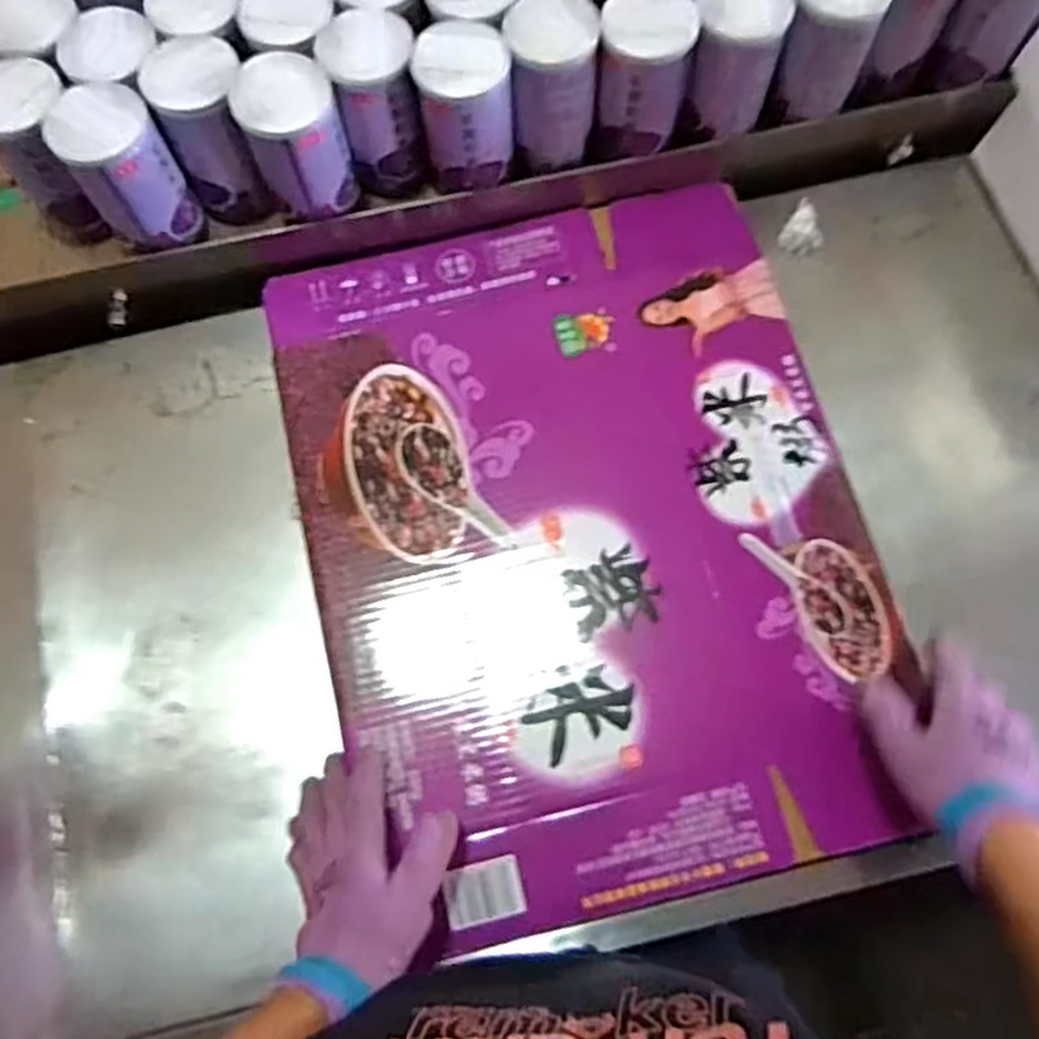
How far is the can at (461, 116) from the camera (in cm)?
60.8
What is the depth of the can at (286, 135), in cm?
60.0
